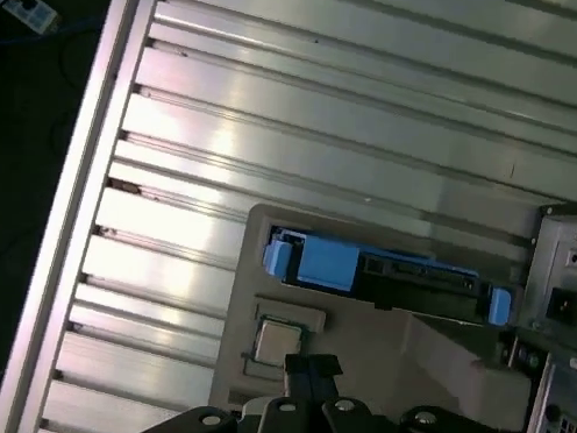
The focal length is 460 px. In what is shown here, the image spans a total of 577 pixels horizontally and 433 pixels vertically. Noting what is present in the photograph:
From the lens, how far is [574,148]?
1.280 feet

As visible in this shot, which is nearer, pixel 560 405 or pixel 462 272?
pixel 462 272

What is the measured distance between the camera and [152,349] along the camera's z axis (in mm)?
374

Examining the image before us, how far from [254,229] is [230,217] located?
0.077 feet

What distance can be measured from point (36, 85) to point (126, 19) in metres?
0.97

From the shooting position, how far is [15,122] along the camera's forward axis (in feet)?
3.83

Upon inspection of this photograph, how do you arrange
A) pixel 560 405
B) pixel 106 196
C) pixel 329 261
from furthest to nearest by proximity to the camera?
1. pixel 106 196
2. pixel 560 405
3. pixel 329 261

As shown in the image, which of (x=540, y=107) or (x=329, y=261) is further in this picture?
(x=540, y=107)

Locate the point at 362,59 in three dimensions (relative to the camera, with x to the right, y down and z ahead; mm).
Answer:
(62, -131, 382)

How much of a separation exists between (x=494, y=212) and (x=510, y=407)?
190 millimetres

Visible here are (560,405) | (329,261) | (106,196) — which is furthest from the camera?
(106,196)

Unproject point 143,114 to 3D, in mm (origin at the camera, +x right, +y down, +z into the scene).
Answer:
(-119, -84, 373)

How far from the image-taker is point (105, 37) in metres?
0.37

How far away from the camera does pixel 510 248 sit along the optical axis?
386 millimetres

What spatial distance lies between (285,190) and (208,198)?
0.206ft

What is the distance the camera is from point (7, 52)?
1.17 metres

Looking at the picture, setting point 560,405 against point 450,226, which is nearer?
point 560,405

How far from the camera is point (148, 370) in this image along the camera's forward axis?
373mm

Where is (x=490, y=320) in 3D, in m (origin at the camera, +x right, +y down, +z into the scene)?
(0.094, 0.048, 0.218)

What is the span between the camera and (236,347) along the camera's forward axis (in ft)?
1.20

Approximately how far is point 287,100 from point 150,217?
147 mm

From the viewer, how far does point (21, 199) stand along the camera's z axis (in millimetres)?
1172
